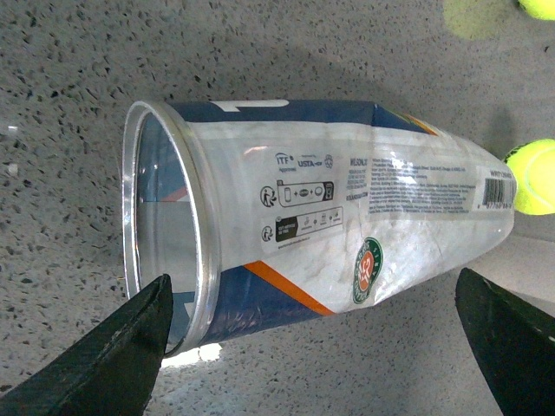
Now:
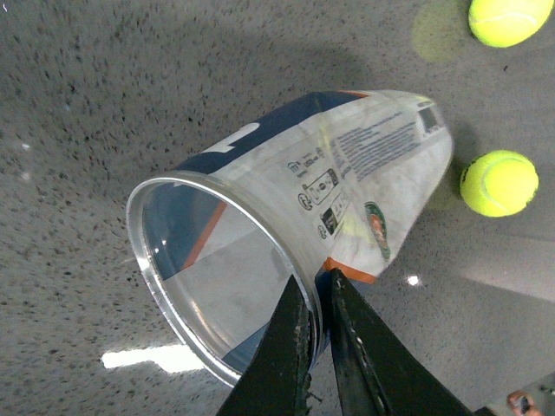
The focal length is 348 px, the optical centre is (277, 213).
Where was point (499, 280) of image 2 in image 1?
[524, 281]
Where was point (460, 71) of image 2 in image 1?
[501, 45]
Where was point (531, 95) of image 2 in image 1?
out of view
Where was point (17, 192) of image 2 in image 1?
out of view
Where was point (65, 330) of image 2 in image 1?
[23, 358]
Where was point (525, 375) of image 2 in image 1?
hidden
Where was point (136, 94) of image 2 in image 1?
[125, 38]
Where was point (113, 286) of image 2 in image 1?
[91, 297]
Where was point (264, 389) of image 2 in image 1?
on the gripper
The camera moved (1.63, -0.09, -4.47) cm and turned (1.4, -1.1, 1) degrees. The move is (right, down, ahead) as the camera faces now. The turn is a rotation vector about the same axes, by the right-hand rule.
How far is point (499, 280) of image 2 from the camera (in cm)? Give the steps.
In image 1: (524, 281)
Lens distortion: small
Without the rotation = (524, 281) rotated by (-1.4, 1.1, -1) degrees = (537, 286)
Shift in x = 537 - 499 = 38 px
Pixels from centre = 537 - 277 = 260 px
Depth = (focal length × move right - pixels from centre × move ahead) / shift = (348 × 1.63 - 260 × (-4.47)) / 38 = (567.24 - (-1162.2)) / 38 = 1729.44 / 38 = 45.5 cm
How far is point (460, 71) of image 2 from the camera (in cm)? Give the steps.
In image 1: (501, 45)
Lens distortion: small
Without the rotation = (501, 45) rotated by (-1.4, 1.1, -1) degrees = (505, 49)
Shift in x = 505 - 460 = 45 px
Pixels from centre = 505 - 277 = 228 px
Depth = (focal length × move right - pixels from centre × move ahead) / shift = (348 × 1.63 - 228 × (-4.47)) / 45 = (567.24 - (-1019.16)) / 45 = 1586.4 / 45 = 35.3 cm
